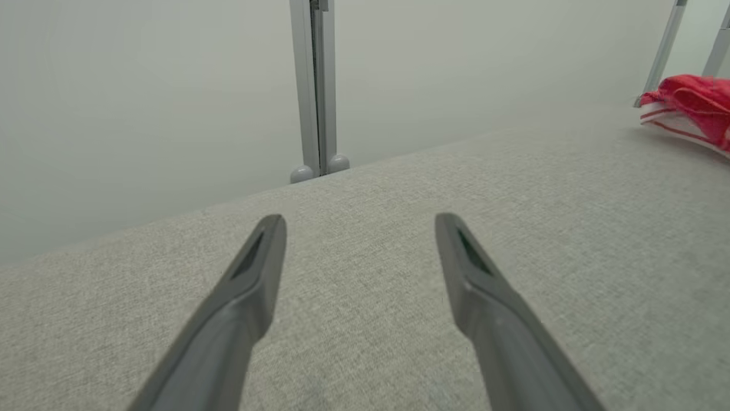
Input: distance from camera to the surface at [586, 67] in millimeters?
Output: Around 897 mm.
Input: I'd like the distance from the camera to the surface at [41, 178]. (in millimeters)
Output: The depth is 449 mm.
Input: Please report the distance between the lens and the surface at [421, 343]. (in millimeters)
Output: Somewhere near 165 mm.
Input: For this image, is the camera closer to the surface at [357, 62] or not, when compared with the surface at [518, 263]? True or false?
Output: False
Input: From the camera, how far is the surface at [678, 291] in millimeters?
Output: The camera is 191 mm from the surface at [678, 291].
